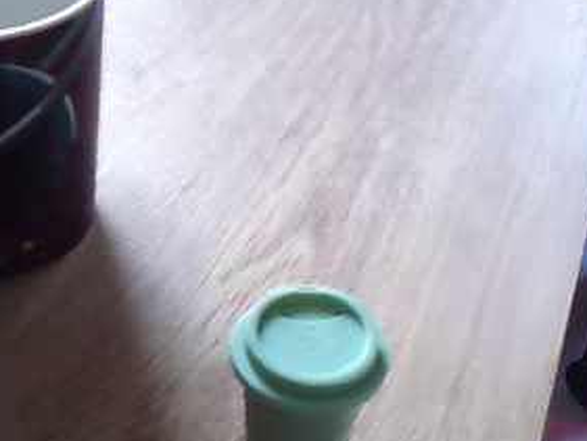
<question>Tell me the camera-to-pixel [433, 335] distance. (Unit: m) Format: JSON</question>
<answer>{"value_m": 0.279}</answer>
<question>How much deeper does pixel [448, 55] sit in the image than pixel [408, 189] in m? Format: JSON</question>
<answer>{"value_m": 0.084}</answer>
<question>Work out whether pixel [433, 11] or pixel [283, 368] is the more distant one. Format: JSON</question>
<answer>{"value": "pixel [433, 11]"}</answer>
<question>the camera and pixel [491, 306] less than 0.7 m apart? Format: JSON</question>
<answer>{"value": true}</answer>
